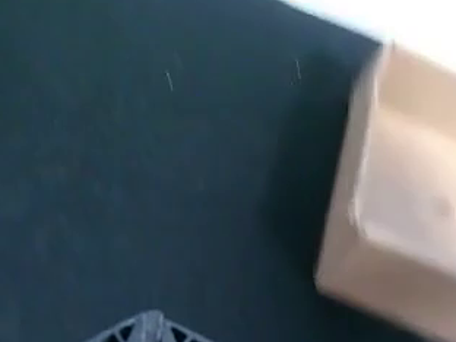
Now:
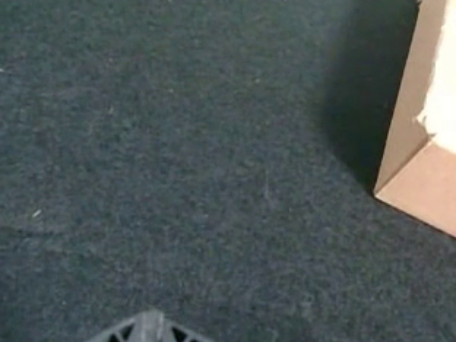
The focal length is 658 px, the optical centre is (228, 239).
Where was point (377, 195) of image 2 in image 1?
[318, 283]
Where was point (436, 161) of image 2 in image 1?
[369, 251]
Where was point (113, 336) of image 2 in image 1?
on the gripper
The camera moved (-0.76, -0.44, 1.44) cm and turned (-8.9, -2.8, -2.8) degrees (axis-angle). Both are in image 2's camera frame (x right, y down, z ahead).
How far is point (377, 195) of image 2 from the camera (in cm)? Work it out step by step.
Same point in image 1: (318, 283)
Lens distortion: small
Without the rotation = (318, 283) rotated by (8.9, 2.8, 2.8) degrees = (351, 186)
Parallax in x = 351 - 377 = -26 px
Pixels from centre = 351 - 228 = 123 px
Depth = (focal length × move right - pixels from centre × move ahead) / parallax = (658 × (-0.76) - 123 × 1.44) / (-26) = (-500.08 - 177.12) / (-26) = -677.2 / (-26) = 26.0 cm
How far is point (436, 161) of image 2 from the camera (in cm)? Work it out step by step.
Same point in image 1: (369, 251)
Lens distortion: small
Without the rotation = (369, 251) rotated by (8.9, 2.8, 2.8) degrees = (406, 156)
Parallax in x = 406 - 436 = -30 px
Pixels from centre = 406 - 228 = 178 px
Depth = (focal length × move right - pixels from centre × move ahead) / parallax = (658 × (-0.76) - 178 × 1.44) / (-30) = (-500.08 - 256.32) / (-30) = -756.4 / (-30) = 25.2 cm
